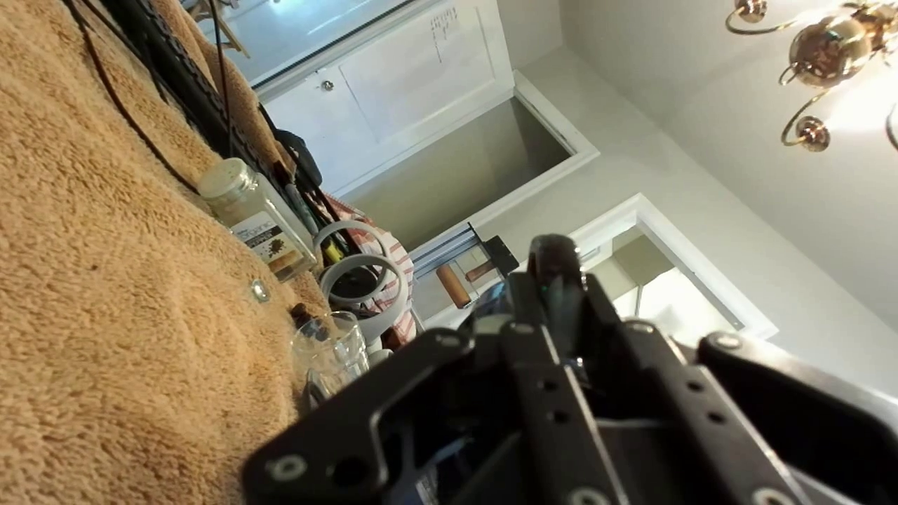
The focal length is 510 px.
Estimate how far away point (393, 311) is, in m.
0.531
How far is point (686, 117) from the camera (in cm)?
328.8
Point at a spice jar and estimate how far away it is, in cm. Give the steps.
Location: (250, 209)
Edges: (214, 165), (303, 271)
Span in pixels = √((303 − 214)² + (271 − 165)²) = 138 px
Real span ≈ 10.9 cm
Depth = focal length × real span / span in pixels = 510 × 10.9 / 138 = 40.3 cm
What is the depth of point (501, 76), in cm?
407.7
